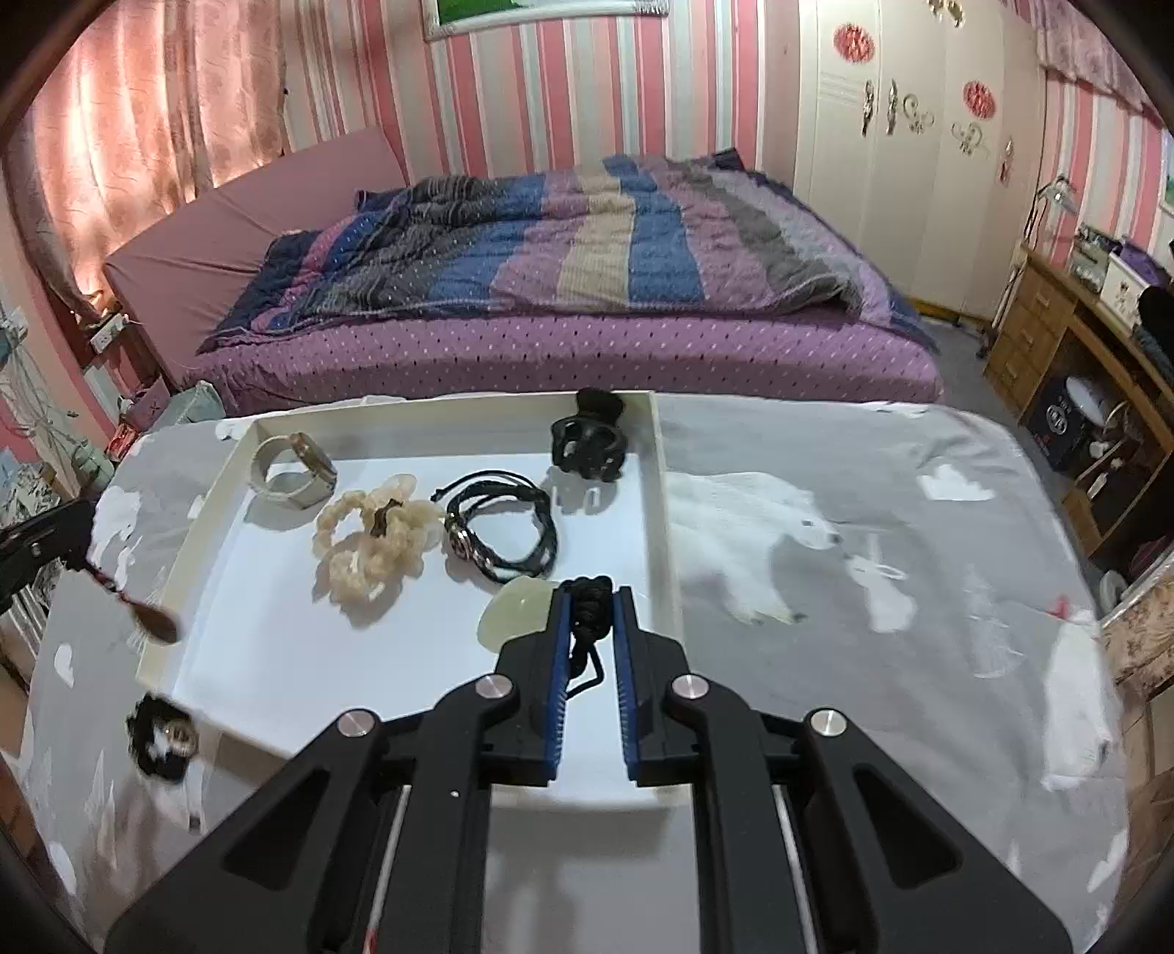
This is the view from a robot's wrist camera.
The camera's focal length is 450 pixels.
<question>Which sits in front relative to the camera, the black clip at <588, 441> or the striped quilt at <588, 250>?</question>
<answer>The black clip is in front.</answer>
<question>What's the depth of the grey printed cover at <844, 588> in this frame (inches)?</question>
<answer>About 8.8 in from the camera.</answer>
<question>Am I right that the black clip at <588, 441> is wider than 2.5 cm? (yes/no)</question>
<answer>yes</answer>
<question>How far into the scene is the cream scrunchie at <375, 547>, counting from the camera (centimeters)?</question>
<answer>It's 24.3 cm away.</answer>
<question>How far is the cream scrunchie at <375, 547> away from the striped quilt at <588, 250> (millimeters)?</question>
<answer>It comes to 1055 mm.</answer>
